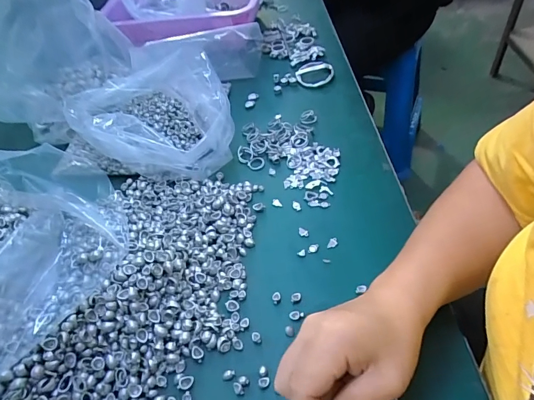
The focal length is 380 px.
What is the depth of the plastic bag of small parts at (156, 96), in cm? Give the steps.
Edges: (62, 111), (231, 111)
Actual size ≈ 23.0 cm
Apparent size = 231 − 62 = 169 px
Depth = focal length × actual size ÷ apparent size = 380 × 23.0 ÷ 169 = 51.7 cm
